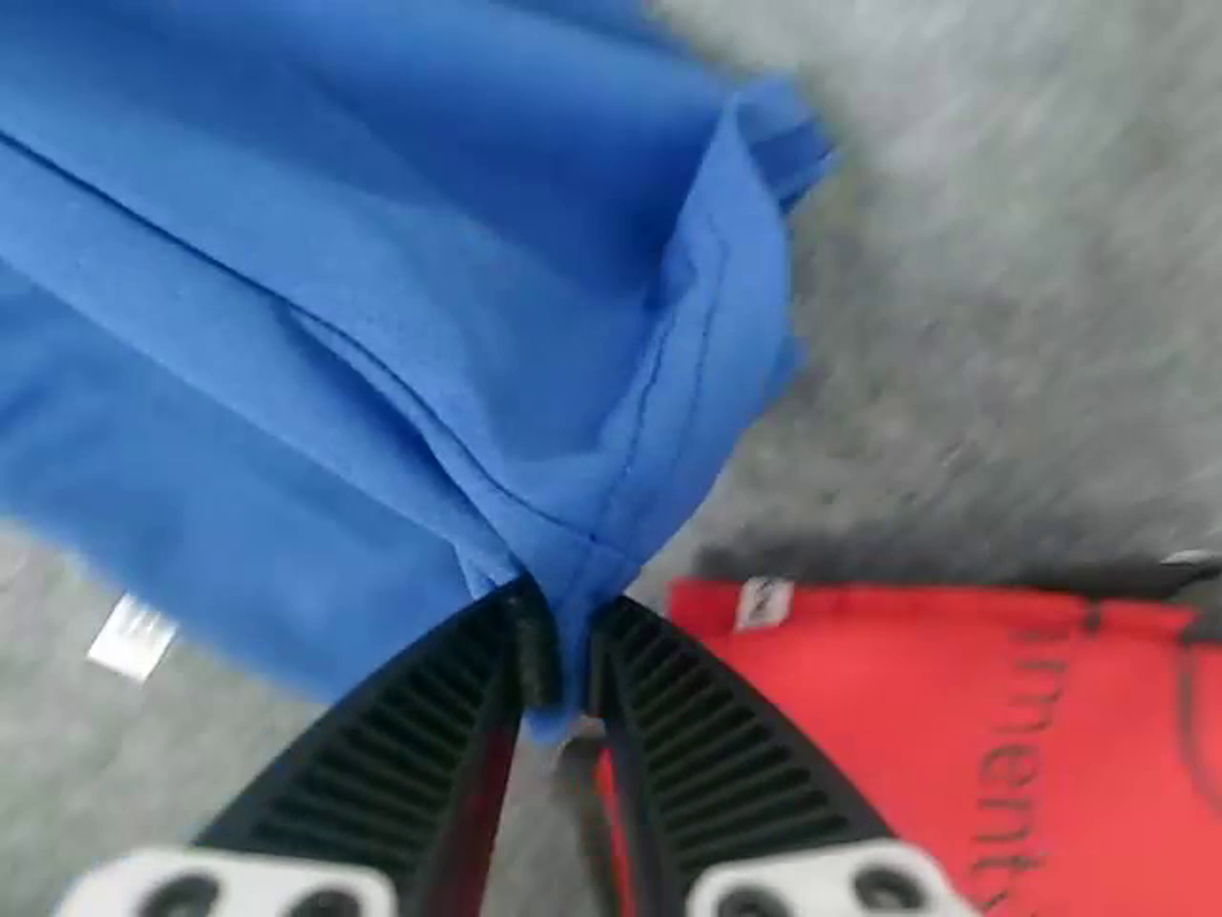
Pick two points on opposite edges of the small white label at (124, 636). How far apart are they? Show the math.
Real size ≈ 1.6 cm
Edges: (103, 623), (161, 659)
Apparent size = √((161 − 103)² + (659 − 623)²) = 68 px
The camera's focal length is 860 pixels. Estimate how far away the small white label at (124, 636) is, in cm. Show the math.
Distance from the camera = focal length × real size ÷ apparent size = 860 × 1.6 ÷ 68 = 20.2 cm
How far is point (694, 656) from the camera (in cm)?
11.2
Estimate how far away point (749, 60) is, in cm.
18.5
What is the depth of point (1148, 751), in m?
0.18
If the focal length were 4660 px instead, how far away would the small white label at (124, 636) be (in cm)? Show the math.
Distance from the camera = focal length × real size ÷ apparent size = 4660 × 1.6 ÷ 68 = 109.6 cm
